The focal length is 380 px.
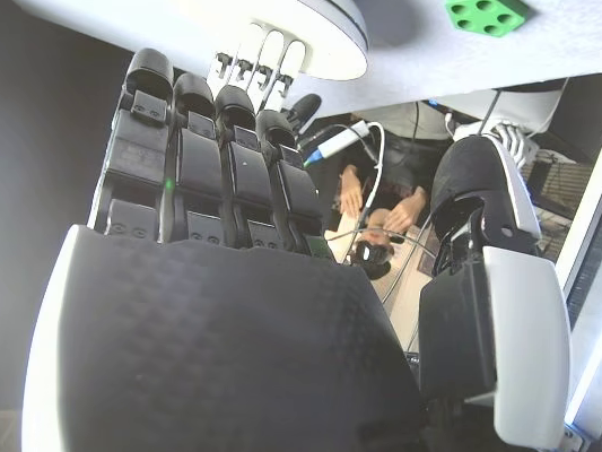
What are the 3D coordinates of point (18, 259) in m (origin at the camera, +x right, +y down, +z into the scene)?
(-0.690, 0.082, 0.933)

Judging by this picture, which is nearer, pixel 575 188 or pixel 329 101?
pixel 329 101

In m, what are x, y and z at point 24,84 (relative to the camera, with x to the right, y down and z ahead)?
(-0.595, -0.305, 0.828)

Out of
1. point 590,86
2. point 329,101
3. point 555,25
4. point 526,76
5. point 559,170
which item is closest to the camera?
point 555,25

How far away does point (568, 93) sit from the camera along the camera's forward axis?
936 millimetres

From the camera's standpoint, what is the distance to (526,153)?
99.9cm

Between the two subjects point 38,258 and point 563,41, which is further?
point 38,258

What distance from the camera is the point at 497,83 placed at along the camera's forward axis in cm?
37.7

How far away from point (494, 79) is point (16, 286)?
1116mm

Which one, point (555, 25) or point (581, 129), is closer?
point (555, 25)

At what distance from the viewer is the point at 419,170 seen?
168.9cm

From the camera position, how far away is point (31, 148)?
88.3 centimetres

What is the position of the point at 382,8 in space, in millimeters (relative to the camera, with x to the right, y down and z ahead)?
(67, -179, 309)

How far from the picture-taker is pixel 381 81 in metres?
0.501

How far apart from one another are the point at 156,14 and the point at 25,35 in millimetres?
457

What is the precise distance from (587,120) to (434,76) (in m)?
0.910

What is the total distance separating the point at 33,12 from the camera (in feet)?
2.497

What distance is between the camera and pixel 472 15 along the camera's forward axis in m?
0.260

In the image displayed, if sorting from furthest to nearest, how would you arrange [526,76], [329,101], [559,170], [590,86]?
[559,170] > [590,86] > [329,101] > [526,76]

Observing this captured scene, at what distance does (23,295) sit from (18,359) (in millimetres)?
194

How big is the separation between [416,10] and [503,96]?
29.70 inches

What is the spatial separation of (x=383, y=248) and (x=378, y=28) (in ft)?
4.921

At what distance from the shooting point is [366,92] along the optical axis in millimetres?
573
